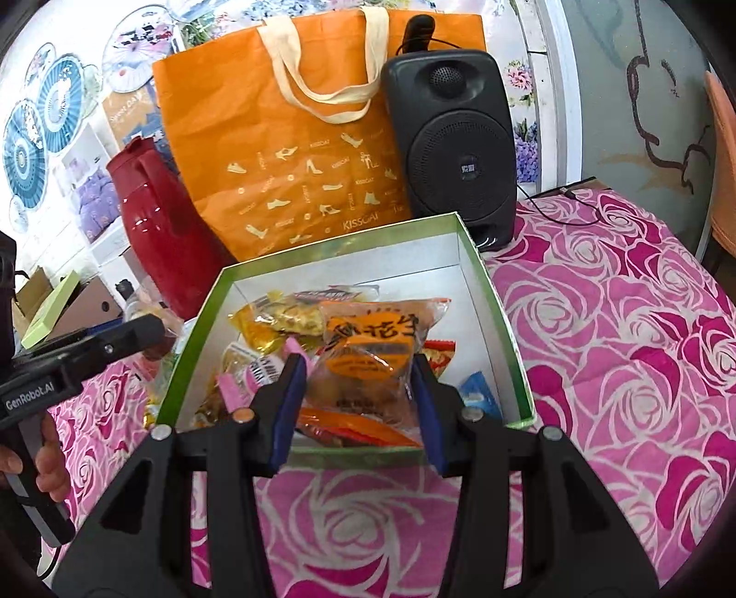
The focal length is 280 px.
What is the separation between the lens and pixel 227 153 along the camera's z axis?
0.282m

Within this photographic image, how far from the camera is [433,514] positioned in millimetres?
138

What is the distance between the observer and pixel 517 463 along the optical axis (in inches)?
2.37

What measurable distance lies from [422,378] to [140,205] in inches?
16.04

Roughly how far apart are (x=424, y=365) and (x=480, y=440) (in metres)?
0.042

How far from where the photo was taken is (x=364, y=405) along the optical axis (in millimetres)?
107

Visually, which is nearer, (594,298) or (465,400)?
(465,400)

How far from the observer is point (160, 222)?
0.311 meters

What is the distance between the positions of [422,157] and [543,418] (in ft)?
0.802

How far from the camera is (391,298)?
29.9cm

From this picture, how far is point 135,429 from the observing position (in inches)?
9.52

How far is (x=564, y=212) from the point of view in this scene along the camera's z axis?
1.029 feet

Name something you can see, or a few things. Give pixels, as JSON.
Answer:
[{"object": "pink rose-patterned worktop", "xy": [621, 322]}]

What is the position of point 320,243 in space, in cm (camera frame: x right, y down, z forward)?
(-3.6, -4.8, 29.1)

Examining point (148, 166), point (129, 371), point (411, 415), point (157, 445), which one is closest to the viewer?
point (157, 445)

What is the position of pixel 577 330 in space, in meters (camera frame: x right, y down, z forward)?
(0.201, 0.037, 0.197)

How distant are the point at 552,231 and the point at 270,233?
363mm

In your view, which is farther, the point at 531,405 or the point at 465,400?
the point at 465,400
